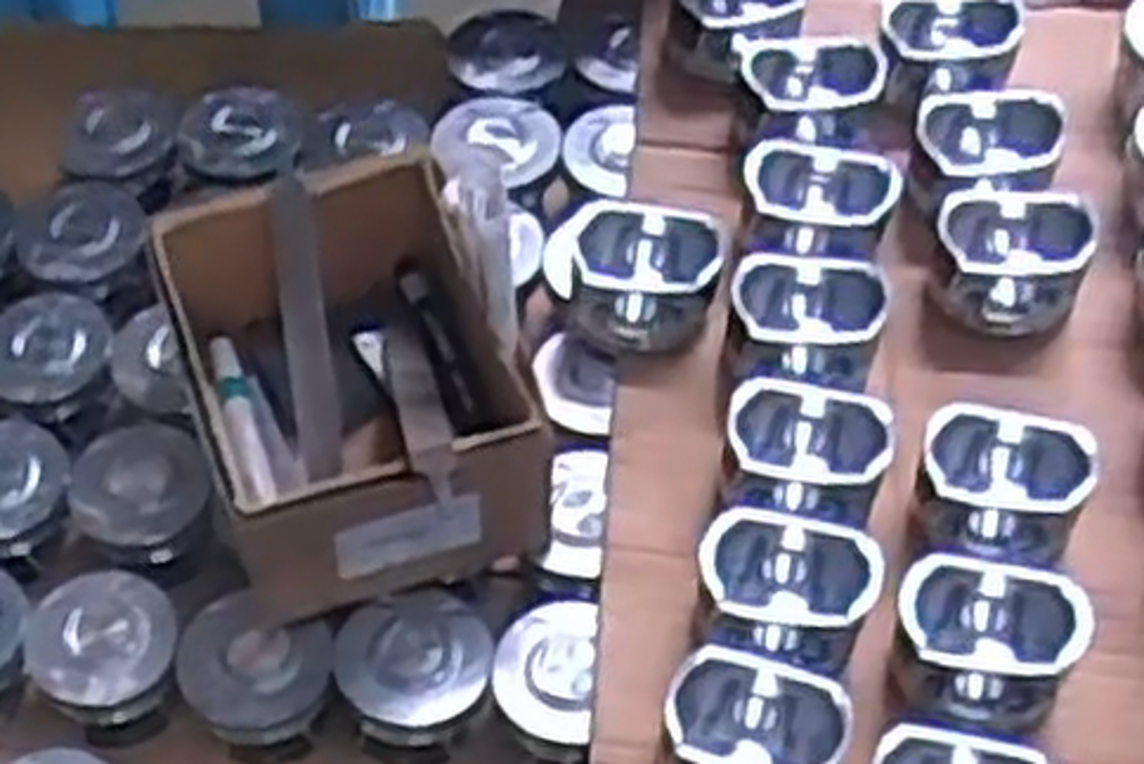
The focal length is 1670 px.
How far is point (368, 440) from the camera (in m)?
0.78
